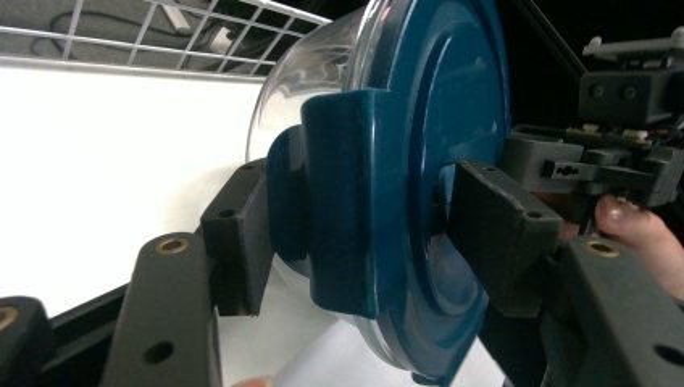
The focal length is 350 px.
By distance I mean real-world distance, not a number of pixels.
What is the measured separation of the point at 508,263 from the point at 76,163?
356 millimetres

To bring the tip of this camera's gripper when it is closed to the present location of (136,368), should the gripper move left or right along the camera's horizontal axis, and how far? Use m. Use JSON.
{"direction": "left", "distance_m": 0.033}

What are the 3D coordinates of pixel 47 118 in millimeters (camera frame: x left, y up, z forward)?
(261, 67, 307)

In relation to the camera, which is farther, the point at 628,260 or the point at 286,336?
the point at 286,336

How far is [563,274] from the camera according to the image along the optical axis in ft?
0.228

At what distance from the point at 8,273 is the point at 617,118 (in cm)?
41.5

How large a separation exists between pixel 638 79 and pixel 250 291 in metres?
0.247

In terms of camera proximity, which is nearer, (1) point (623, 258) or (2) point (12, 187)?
(1) point (623, 258)

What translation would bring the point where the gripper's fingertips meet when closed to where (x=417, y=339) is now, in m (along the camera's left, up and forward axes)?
(-0.020, -0.052, 0.006)

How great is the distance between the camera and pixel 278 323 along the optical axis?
36.3 cm

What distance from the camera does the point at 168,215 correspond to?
1.099ft

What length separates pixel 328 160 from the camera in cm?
8.7

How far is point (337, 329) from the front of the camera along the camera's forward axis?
16.38 inches

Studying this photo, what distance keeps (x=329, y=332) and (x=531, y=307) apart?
0.354m

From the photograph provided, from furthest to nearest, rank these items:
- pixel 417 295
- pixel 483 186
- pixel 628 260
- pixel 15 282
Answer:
pixel 15 282, pixel 417 295, pixel 483 186, pixel 628 260

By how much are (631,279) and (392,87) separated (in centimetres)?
6.3

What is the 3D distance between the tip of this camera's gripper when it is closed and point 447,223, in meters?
0.039

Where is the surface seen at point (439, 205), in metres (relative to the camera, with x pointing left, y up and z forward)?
(-0.033, -0.004, 0.119)

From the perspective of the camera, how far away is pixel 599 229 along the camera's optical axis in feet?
0.681

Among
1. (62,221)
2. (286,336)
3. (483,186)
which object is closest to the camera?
(483,186)

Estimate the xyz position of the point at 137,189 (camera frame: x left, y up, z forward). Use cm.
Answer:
(19.3, 0.4, 32.9)

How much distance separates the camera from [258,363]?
1.092 feet

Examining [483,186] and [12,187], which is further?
[12,187]

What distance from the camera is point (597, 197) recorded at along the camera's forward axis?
0.653 ft

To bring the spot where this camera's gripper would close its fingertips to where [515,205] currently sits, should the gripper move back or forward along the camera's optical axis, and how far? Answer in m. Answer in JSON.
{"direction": "back", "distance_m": 0.027}

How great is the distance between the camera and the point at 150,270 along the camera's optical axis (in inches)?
2.60

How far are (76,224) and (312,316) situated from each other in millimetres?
245
